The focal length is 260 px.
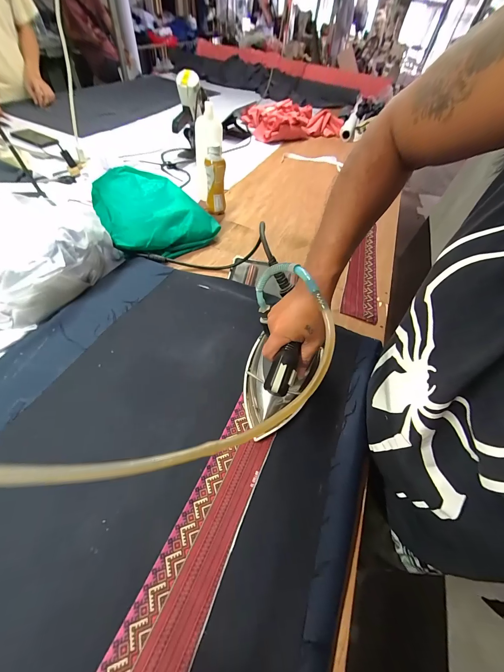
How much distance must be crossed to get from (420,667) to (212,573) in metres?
0.555

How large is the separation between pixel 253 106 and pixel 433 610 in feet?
6.483

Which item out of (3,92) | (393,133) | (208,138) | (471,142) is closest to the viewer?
(471,142)

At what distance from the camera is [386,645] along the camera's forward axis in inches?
20.98

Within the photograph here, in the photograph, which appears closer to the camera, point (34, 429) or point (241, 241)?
point (34, 429)

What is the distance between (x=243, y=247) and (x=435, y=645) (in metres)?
0.981

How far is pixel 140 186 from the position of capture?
2.405 feet

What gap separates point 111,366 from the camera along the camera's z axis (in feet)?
1.539

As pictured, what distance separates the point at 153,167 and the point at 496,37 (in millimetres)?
1050

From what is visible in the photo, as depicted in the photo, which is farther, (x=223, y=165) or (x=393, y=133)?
(x=223, y=165)

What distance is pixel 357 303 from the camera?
62.1cm

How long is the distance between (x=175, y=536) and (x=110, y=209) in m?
0.715

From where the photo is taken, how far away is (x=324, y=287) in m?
0.346

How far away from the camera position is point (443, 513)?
30.2 cm

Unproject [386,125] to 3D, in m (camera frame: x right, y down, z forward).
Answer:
(0.156, -0.243, 0.301)

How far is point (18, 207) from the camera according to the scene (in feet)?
1.636

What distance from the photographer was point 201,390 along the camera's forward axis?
1.671ft

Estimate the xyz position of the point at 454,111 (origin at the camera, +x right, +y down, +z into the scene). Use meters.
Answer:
(0.182, -0.202, 0.234)

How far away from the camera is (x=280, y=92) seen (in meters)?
1.832

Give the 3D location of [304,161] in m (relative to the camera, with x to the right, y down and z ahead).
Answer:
(0.237, -0.786, 1.179)

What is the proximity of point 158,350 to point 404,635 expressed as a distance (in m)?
0.777

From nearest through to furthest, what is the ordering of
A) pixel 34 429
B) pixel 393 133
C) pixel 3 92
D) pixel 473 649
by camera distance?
pixel 393 133 < pixel 34 429 < pixel 473 649 < pixel 3 92
